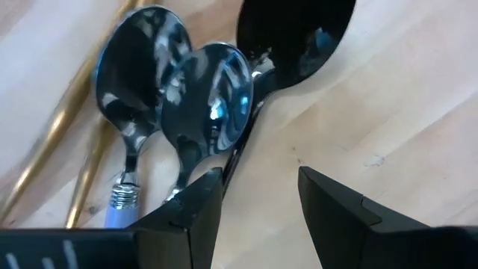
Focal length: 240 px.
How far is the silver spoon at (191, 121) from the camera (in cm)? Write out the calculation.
Physical size ≈ 3.2 cm
Opposite edges: (161, 118), (243, 127)
Size in pixels = sqrt((243 - 161)^2 + (127 - 118)^2) = 82 px
Distance = focal length * physical size / size in pixels = 240 * 3.2 / 82 = 9.4 cm
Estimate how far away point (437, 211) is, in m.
0.127
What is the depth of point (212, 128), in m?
0.092
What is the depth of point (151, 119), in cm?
9.5
